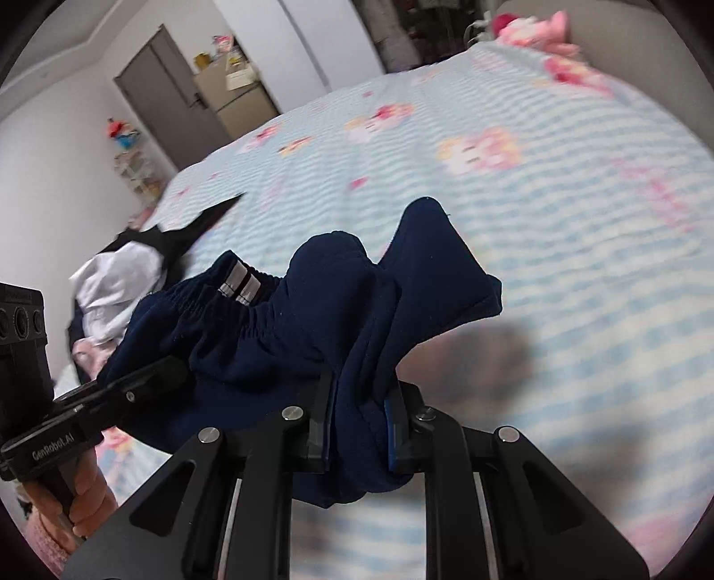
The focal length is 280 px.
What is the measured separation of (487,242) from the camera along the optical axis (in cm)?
28.4

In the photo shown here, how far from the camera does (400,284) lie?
0.359ft

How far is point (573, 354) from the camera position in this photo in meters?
0.150

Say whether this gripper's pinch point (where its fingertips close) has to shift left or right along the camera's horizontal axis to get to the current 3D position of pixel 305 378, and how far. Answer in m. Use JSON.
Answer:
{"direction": "left", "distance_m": 0.025}

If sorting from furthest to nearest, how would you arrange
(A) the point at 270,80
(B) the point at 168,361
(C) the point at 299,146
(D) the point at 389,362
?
(A) the point at 270,80 > (C) the point at 299,146 > (B) the point at 168,361 > (D) the point at 389,362

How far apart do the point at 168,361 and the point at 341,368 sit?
96 mm

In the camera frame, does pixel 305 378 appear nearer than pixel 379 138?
Yes

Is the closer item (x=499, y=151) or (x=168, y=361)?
(x=168, y=361)

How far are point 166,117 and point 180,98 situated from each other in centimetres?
30.0

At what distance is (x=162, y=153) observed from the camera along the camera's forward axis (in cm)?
215.7

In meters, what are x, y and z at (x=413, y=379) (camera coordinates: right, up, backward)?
(0.049, -0.074, -0.219)

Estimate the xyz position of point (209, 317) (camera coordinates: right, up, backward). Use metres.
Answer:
(-0.078, -0.014, -0.133)

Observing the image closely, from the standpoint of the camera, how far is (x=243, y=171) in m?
0.814

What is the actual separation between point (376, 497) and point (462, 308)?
164 mm

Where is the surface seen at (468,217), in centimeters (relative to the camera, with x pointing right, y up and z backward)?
(14.4, 9.5, -32.0)

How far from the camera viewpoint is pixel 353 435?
8.4 centimetres

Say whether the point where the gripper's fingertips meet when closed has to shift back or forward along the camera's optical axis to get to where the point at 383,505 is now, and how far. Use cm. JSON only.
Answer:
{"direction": "forward", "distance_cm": 2.8}

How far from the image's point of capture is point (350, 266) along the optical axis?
11.9 cm

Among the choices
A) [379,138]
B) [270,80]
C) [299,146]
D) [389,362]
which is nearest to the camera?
[389,362]

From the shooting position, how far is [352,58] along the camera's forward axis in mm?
1277

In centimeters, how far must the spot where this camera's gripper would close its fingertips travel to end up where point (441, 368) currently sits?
11.4

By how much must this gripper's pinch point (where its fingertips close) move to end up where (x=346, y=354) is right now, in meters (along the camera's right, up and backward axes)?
(-0.005, 0.012, 0.026)

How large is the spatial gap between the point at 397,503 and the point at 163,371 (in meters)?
0.178

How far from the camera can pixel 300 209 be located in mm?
486

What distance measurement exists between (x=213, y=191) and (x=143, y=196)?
1.946 metres

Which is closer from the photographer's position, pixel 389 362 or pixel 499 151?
pixel 389 362

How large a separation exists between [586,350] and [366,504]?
0.650ft
